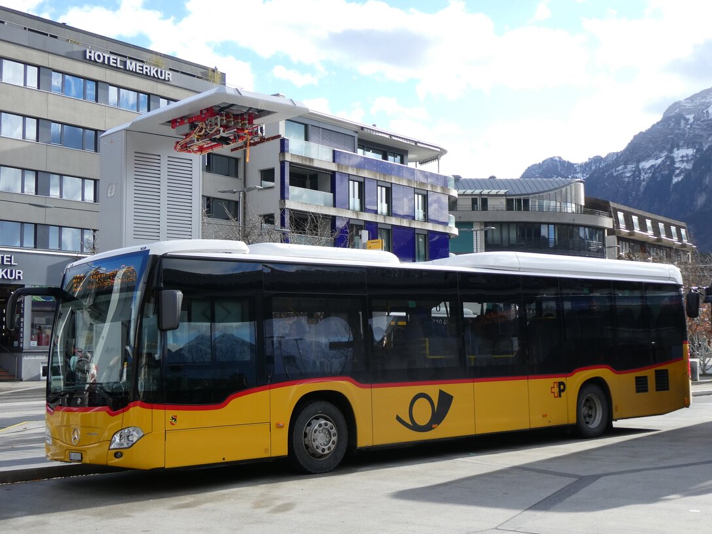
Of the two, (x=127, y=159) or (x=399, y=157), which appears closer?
(x=127, y=159)

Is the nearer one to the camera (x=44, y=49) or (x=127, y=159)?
(x=127, y=159)

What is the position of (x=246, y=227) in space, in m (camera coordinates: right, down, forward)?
(-4.50, -1.62, 35.16)

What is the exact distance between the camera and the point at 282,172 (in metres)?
48.7

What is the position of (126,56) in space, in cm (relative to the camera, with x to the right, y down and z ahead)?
(-1357, -1247, 5080)

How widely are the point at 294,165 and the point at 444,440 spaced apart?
38242 millimetres

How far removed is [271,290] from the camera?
35.9 feet

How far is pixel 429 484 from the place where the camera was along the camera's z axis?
10190 millimetres

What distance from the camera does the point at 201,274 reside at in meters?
10.4

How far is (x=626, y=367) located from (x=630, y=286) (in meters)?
1.52

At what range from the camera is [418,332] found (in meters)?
12.5

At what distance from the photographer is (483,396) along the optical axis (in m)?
13.2

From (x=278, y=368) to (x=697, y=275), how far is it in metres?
50.6

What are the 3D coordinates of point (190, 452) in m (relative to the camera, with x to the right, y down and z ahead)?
(-1.91, 2.14, 9.86)

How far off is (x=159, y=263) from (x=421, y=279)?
4203 mm

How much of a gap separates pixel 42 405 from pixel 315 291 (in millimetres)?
17786

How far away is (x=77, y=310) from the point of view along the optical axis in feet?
34.8

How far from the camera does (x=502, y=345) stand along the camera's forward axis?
13.7m

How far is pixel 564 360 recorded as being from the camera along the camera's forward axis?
14639 millimetres

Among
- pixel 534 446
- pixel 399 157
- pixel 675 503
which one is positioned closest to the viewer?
pixel 675 503

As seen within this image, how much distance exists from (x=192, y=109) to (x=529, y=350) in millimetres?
6987

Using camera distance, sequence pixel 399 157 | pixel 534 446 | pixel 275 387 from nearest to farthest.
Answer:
pixel 275 387
pixel 534 446
pixel 399 157

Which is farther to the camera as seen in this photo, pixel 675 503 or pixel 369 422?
pixel 369 422
